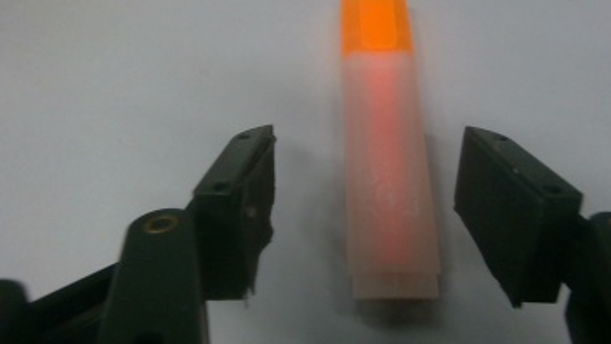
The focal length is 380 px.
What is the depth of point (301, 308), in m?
0.113
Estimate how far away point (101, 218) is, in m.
0.126
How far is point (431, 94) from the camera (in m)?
0.145
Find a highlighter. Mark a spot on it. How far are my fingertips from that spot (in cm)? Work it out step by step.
Where the fingertips would meet: at (359, 157), depth ~ 11.2 cm
Highlighter: at (389, 145), depth ~ 12.0 cm
Forward = object depth - fingertip depth = 12.0 - 11.2 = 0.8 cm
Right of the fingertips ~ 1.0 cm
Down from the fingertips ~ -0.3 cm
Straight-line distance = sqrt(forward**2 + right**2 + down**2) = sqrt(0.8**2 + 1.0**2 + (-0.3)**2) = 1.3 cm
